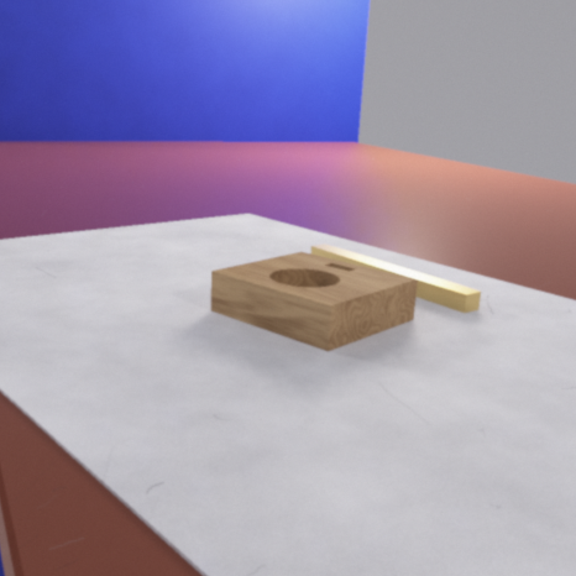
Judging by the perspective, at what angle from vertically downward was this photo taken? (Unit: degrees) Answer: 74 deg
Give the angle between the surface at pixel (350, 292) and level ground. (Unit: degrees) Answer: 1 deg
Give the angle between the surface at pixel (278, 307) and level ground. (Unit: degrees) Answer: 90 deg
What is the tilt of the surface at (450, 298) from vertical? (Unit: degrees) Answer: 0 deg
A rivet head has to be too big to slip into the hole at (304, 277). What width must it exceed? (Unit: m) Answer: 0.04 m
